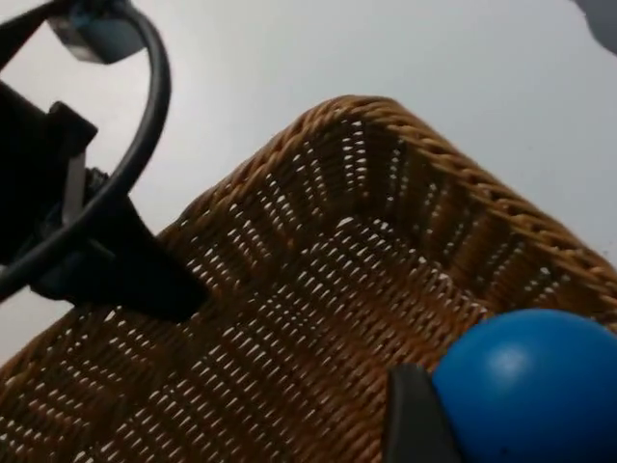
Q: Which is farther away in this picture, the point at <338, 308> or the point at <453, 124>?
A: the point at <453, 124>
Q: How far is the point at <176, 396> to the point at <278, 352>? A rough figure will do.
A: 7 cm
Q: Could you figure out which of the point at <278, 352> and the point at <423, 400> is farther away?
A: the point at <278, 352>
